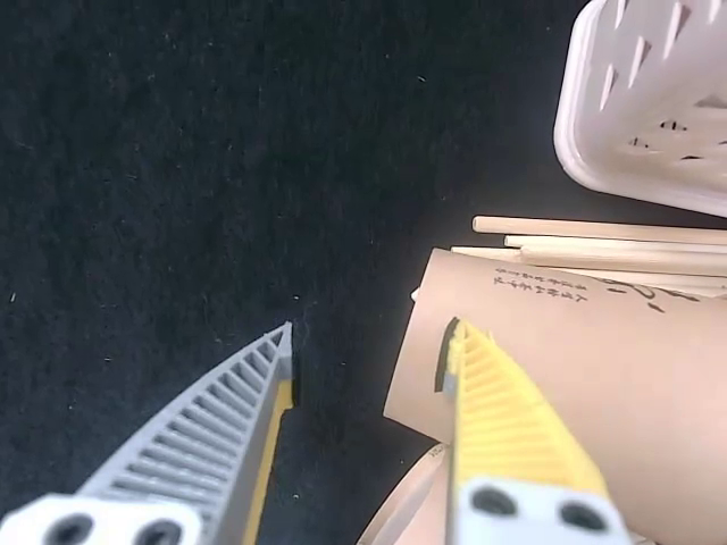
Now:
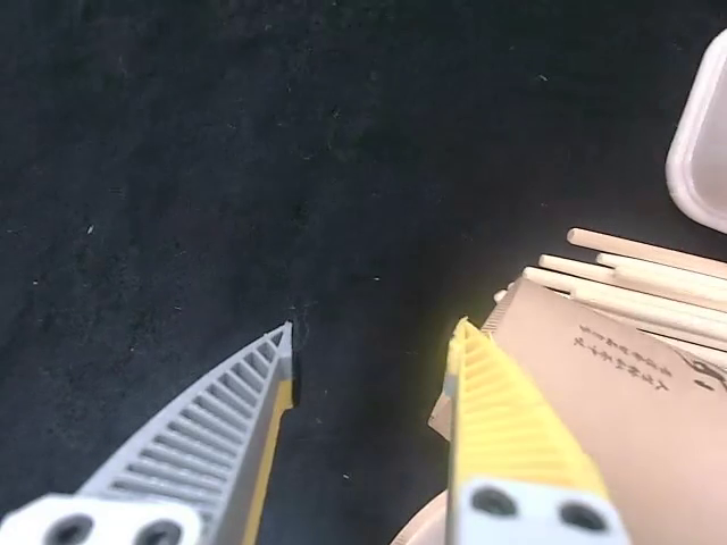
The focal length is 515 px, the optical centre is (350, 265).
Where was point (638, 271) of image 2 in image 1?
[542, 247]
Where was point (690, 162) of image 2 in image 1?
[574, 134]
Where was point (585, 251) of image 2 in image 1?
[490, 236]
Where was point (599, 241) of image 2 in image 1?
[500, 224]
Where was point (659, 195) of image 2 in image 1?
[552, 170]
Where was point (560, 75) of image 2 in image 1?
[437, 73]
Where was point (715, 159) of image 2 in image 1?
[593, 127]
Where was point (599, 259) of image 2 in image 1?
[504, 242]
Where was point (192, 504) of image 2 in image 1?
on the gripper
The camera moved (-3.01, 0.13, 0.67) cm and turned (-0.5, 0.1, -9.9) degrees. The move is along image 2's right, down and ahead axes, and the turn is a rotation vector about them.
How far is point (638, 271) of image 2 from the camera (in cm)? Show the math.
In image 1: (542, 247)
Lens distortion: small
With the camera's turn undone = (542, 247) rotated by (0.5, -0.1, 9.9) degrees = (542, 276)
Shift in x = 542 - 638 = -96 px
Pixels from centre = 542 - 350 = 192 px
Depth = (focal length * move right - pixels from centre * move ahead) / shift = (515 * (-3.01) - 192 * 0.67) / (-96) = (-1550.15 - 128.64) / (-96) = -1678.79 / (-96) = 17.5 cm
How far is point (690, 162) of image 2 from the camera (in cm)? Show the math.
In image 1: (574, 134)
Lens distortion: small
With the camera's turn undone = (574, 134) rotated by (0.5, -0.1, 9.9) degrees = (593, 170)
Shift in x = 593 - 690 = -97 px
Pixels from centre = 593 - 350 = 243 px
Depth = (focal length * move right - pixels from centre * move ahead) / shift = (515 * (-3.01) - 243 * 0.67) / (-97) = (-1550.15 - 162.81) / (-97) = -1712.96 / (-97) = 17.7 cm
